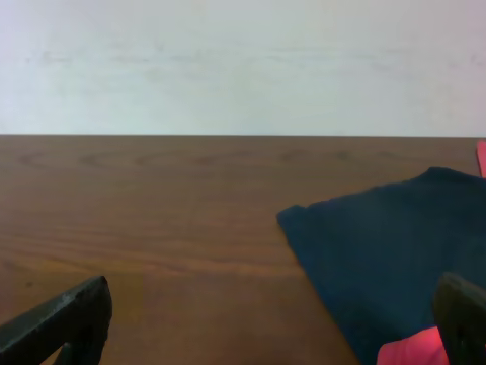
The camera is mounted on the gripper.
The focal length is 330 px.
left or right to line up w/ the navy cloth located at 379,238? right
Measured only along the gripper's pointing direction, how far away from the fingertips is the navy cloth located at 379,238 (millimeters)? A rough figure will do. 223
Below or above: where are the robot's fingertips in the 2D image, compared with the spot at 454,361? above
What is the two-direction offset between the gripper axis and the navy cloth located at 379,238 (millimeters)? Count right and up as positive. 116, -131
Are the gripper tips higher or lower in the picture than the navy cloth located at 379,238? lower
